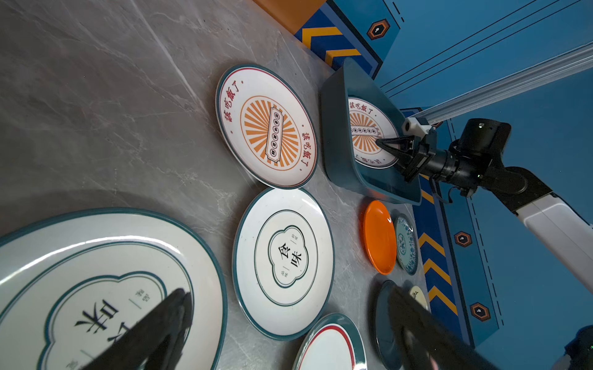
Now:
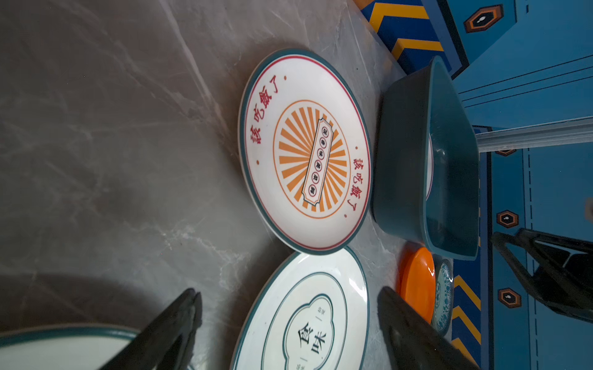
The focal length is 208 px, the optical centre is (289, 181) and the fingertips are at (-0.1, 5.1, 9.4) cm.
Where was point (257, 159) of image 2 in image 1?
[231, 130]
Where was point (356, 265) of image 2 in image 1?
[315, 203]
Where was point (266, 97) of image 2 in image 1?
[231, 94]
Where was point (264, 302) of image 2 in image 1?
[248, 219]
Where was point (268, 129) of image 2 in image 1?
[236, 113]
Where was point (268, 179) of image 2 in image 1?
[240, 143]
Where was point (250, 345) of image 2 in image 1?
[244, 248]
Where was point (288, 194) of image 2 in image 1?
[255, 153]
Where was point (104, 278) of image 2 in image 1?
[150, 197]
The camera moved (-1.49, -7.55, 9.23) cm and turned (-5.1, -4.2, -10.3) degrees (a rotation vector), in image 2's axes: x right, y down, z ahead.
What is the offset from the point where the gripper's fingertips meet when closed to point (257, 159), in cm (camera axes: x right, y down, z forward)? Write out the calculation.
Match in image 1: (231, 130)
Lens distortion: small
With the camera's turn undone = (231, 130) rotated by (5.1, 4.2, 10.3) degrees = (257, 103)
Parallax in y = 103 - 159 = -56 px
Pixels from centre = 103 - 181 = -78 px
Depth = (focal length * move down - pixels from centre * move ahead) / parallax = (208 * (-7.55) - (-78) * 9.23) / (-56) = (-1570.4 - (-719.94)) / (-56) = -850.46 / (-56) = 15.2 cm
Right of the camera = (x - centre x) * depth / focal length = (257 - 289) * 15.2 / 208 = -2.3 cm
Down from the camera = (y - centre y) * depth / focal length = (159 - 181) * 15.2 / 208 = -1.6 cm
Offset = (right, down, depth) - fingertips = (-2.3, -1.6, 15.2) - (-0.1, 5.1, 9.4) = (-2.2, -6.7, 5.8) cm
Would closing now pinch that exact spot? no
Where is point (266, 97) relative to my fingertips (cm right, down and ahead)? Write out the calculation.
Match in image 1: (231, 94)
Lens distortion: small, but non-square pixels can throw off triangulation
Estimated depth ~ 17.5 cm
Right of the camera ~ -1.9 cm
Down from the camera ~ -6.6 cm
Offset = (right, down, depth) - fingertips = (-1.9, -6.6, 17.5) - (-0.1, 5.1, 9.4) = (-1.8, -11.7, 8.1) cm
Would closing now pinch that exact spot? no
